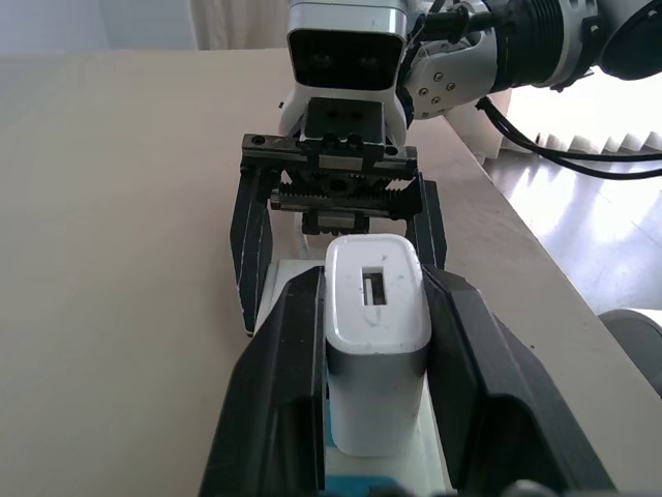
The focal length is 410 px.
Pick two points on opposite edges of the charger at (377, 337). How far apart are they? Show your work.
Actual size ≈ 6.0 cm
Endpoints: (377, 234), (377, 457)
Apparent size = 457 − 234 = 223 px
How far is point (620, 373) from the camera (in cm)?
17.2
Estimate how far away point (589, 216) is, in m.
1.355
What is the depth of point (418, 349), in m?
0.080
